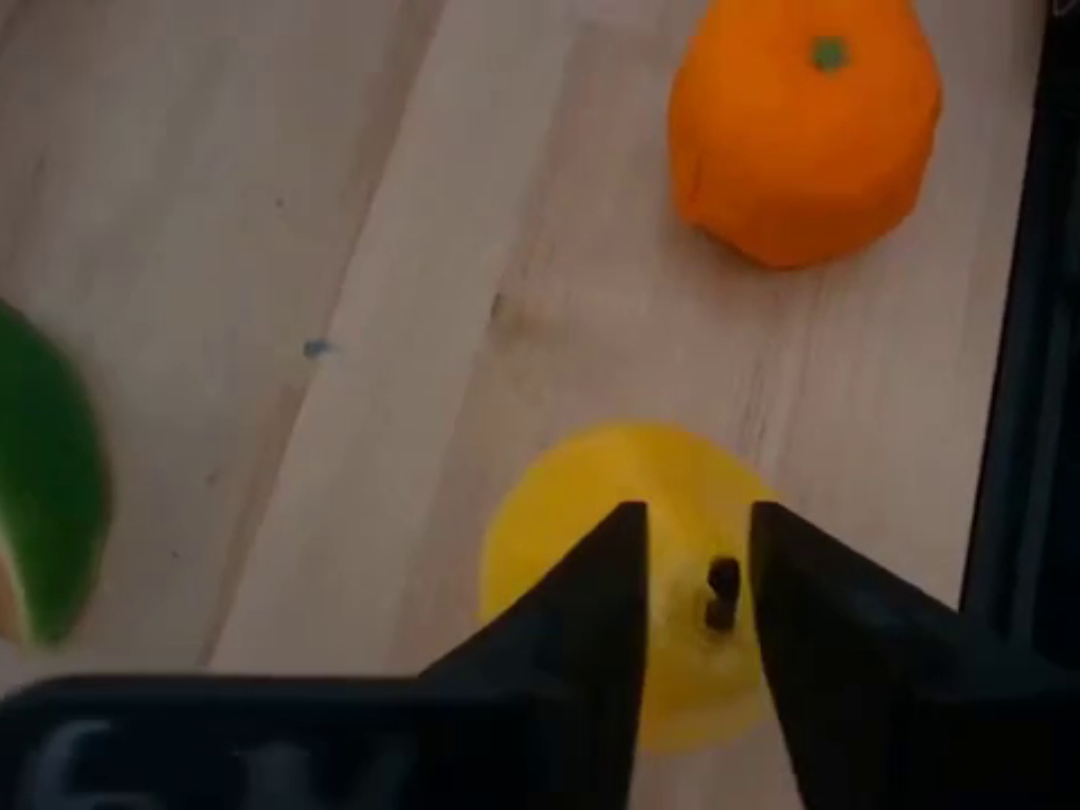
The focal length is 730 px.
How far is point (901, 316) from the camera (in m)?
0.226
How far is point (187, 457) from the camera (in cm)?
21.3
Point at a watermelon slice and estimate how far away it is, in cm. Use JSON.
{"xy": [12, 471], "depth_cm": 18.3}
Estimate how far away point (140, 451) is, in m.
0.213
